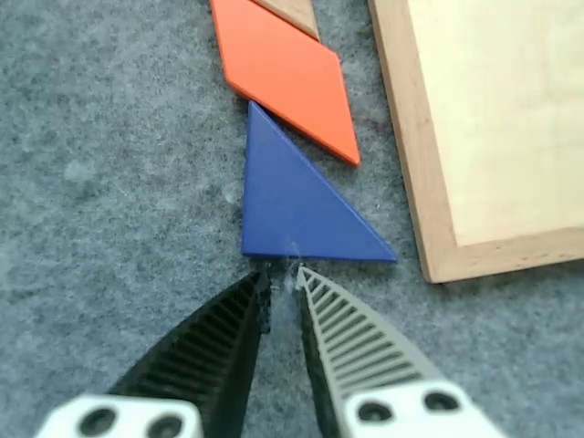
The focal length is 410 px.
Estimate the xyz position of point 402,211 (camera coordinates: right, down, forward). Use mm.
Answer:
(35, -2, 131)

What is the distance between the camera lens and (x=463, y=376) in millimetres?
127

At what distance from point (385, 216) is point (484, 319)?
0.04m

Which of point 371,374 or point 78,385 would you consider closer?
point 371,374

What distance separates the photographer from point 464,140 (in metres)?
0.13

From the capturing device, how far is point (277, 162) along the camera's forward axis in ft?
0.41

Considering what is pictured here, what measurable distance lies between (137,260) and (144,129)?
4.3 cm

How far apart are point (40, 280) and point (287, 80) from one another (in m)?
0.10

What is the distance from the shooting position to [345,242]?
122 mm

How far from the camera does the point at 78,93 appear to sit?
138 mm

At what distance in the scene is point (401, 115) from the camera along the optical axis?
0.12m

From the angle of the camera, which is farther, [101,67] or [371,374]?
[101,67]

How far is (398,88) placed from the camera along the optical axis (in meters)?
0.12

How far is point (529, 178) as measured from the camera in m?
0.13

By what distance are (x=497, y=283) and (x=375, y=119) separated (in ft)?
0.21

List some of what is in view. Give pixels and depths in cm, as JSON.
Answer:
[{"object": "dark blue triangle", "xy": [293, 206], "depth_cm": 12.3}]

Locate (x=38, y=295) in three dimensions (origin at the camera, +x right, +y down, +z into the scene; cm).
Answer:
(-8.3, 2.5, 13.6)
